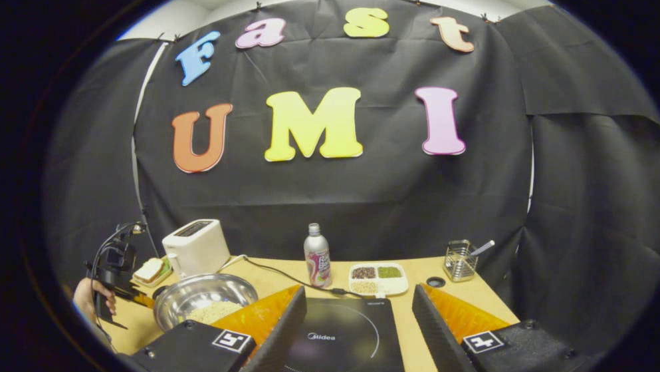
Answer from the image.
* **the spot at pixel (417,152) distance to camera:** 70 cm
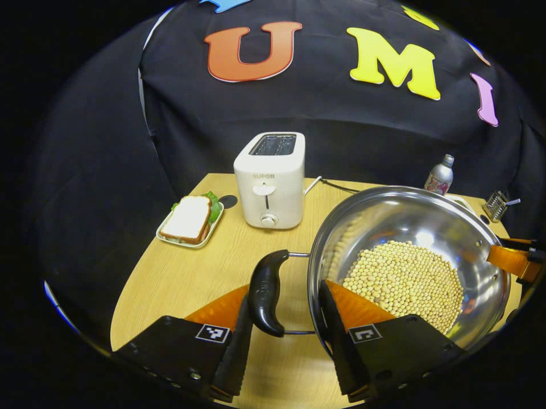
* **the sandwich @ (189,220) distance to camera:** 34 cm
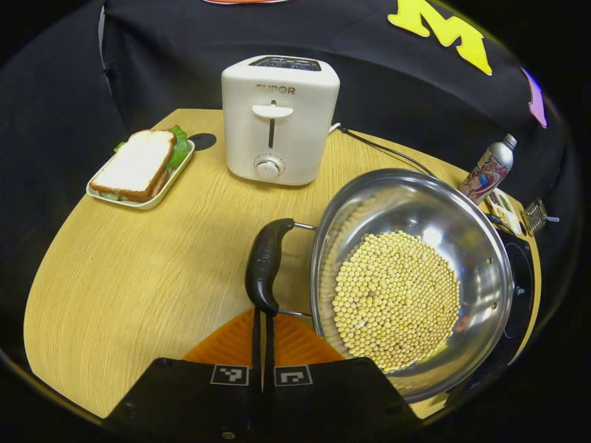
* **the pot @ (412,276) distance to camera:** 21 cm
